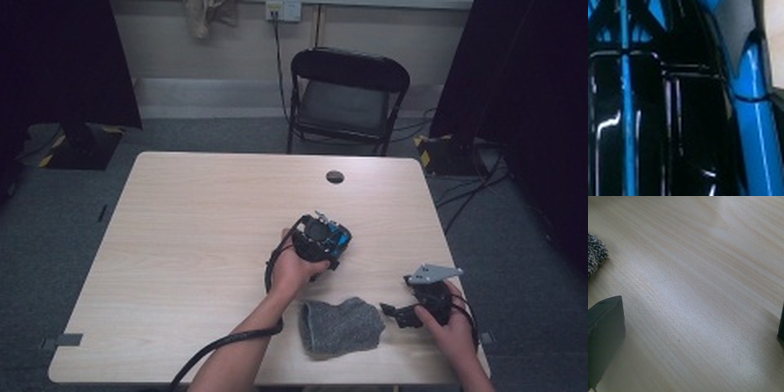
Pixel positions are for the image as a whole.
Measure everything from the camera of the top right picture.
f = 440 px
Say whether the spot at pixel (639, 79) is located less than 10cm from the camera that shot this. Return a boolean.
True
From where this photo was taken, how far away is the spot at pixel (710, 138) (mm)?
~87mm.
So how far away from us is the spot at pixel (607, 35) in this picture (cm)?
~8.6cm.
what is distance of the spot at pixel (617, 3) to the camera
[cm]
~8.8cm.
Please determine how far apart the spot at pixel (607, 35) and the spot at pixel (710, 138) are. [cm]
~2.8cm.
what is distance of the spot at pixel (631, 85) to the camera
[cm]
~8.3cm.
